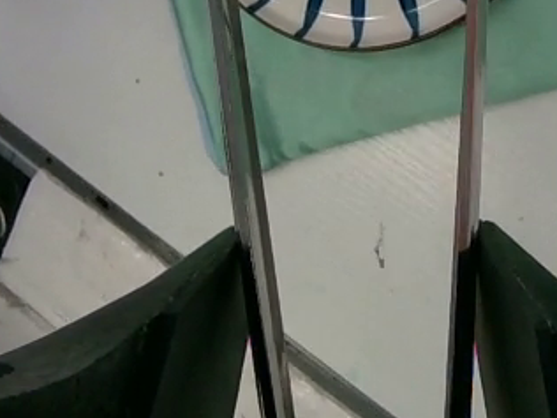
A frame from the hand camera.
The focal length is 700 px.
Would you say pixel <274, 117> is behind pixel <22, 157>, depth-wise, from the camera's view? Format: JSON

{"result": false}

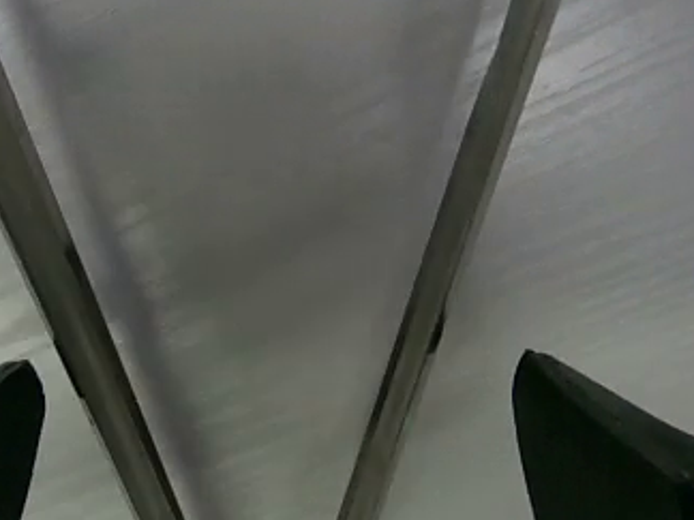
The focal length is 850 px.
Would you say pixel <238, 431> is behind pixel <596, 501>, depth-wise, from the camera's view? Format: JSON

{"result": true}

